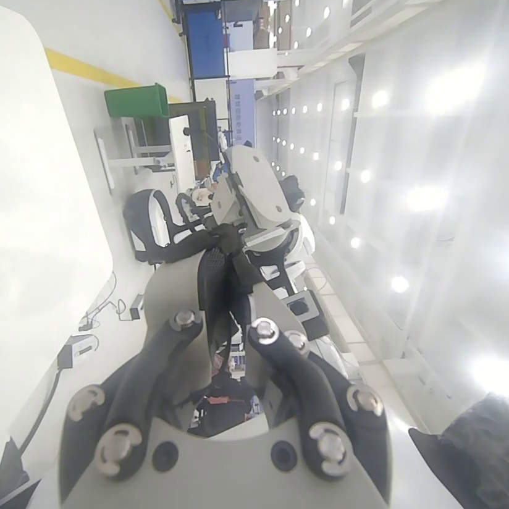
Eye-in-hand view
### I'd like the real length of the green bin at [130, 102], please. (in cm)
50.5 centimeters

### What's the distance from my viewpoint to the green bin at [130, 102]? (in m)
2.284 meters

